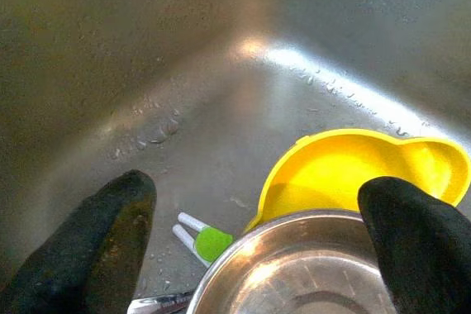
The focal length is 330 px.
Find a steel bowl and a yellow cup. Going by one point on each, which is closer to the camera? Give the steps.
Steel bowl: pixel (302, 308), depth ~ 19.3 cm
Yellow cup: pixel (360, 171), depth ~ 22.1 cm
Comparison: 19.3 < 22.1
Closer to the camera: steel bowl
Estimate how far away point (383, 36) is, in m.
0.26
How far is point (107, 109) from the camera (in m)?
0.26
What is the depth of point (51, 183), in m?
0.25
